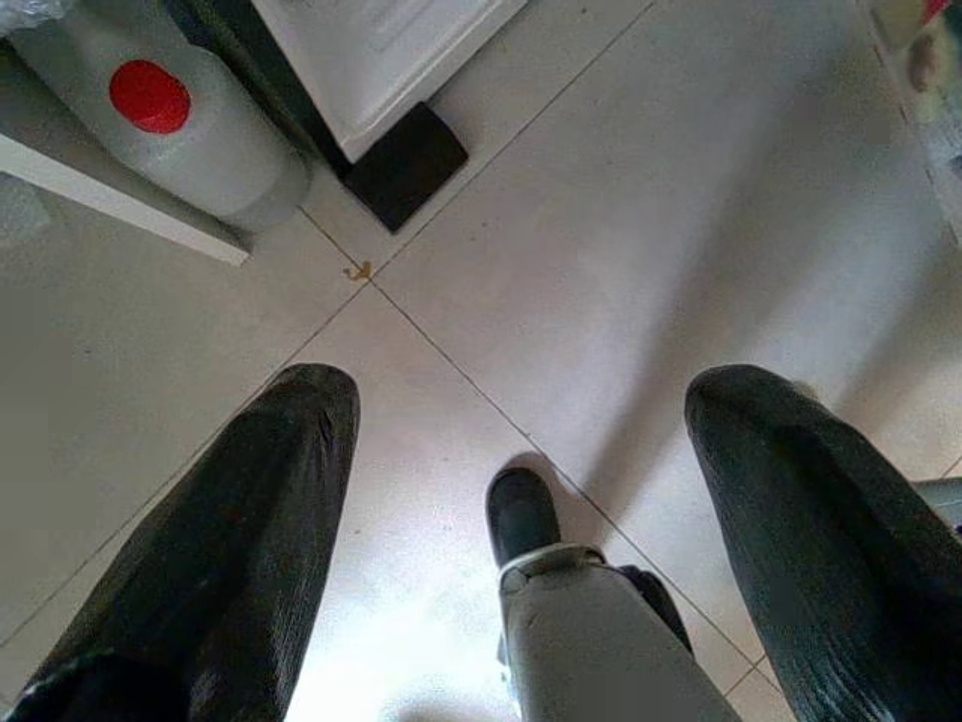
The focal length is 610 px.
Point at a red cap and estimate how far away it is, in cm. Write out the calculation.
Position in the image: (152, 98)
Edges: (131, 124), (167, 74)
Apparent span = sqrt((167 - 131)**2 + (124 - 74)**2) = 62 px
True span ~ 3.8 cm
Depth = focal length * true span / apparent span = 610 * 3.8 / 62 = 37.4 cm
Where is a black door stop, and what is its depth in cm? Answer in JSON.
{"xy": [403, 164], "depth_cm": 58.0}
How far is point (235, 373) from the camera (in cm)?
61.7
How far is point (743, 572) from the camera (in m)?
0.087
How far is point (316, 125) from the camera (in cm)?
45.5
